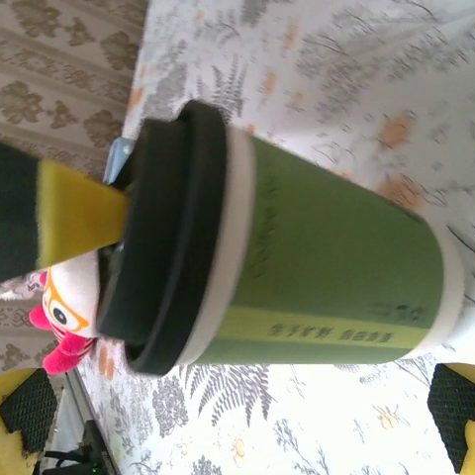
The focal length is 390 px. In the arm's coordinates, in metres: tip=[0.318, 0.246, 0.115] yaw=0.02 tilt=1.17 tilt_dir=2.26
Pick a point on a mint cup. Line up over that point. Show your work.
Mint cup: pixel (293, 266)
Going straight down, the gripper lands at: (465, 379)
Error right in the image ≈ 0.011 m, ignoring height (the point only appears left of the landing spot because of the viewpoint)
Error up in the image ≈ 0.029 m
Image right, in the arm's axes = (cos(yaw), sin(yaw)) = (cos(0.02), sin(0.02)) = (1.000, 0.020)
Image up, in the arm's axes = (-sin(yaw), cos(yaw)) = (-0.020, 1.000)
Move = error right * image right + error up * image up = 0.011 * (1.000, 0.020) + 0.029 * (-0.020, 1.000) = (0.010, 0.029) m
Target = tip + move = (0.318, 0.246) + (0.010, 0.029) = (0.328, 0.275) m
Distance to move = sqrt(0.010^2 + 0.029^2) = 0.031 m
Lined up before the move (within 0.02 m)? 0.031 >= 0.02, so no
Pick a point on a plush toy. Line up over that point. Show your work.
Plush toy: pixel (67, 312)
Going straight down, the gripper lands at: (465, 379)
Error right in the image ≈ -0.414 m
Error up in the image ≈ 0.086 m
Image right, in the arm's axes = (cos(yaw), sin(yaw)) = (cos(0.02), sin(0.02)) = (1.000, 0.020)
Image up, in the arm's axes = (-sin(yaw), cos(yaw)) = (-0.020, 1.000)
Move = error right * image right + error up * image up = -0.414 * (1.000, 0.020) + 0.086 * (-0.020, 1.000) = (-0.416, 0.078) m
Target = tip + move = (0.318, 0.246) + (-0.416, 0.078) = (-0.098, 0.324) m
Distance to move = sqrt((-0.416)^2 + 0.078^2) = 0.423 m
Lined up before the move (within 0.02 m)? 0.423 >= 0.02, so no
